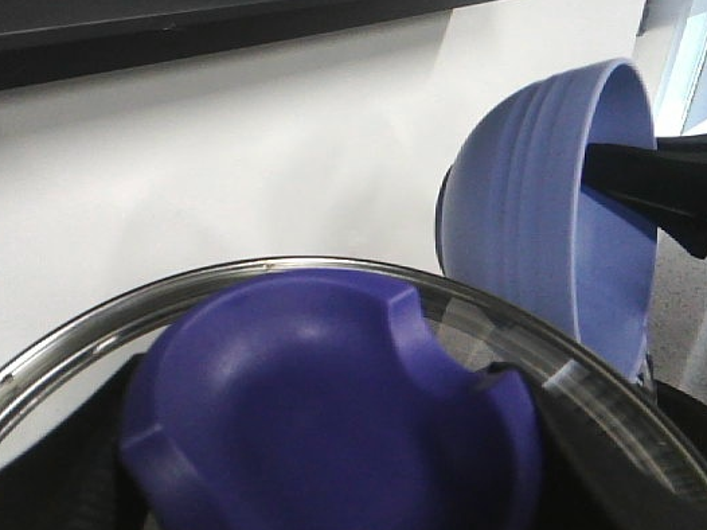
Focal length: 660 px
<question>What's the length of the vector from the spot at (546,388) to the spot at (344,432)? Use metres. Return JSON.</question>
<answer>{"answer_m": 0.032}</answer>
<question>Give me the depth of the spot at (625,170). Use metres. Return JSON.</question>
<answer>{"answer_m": 0.346}</answer>
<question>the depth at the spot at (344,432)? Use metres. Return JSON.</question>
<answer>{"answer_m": 0.108}</answer>
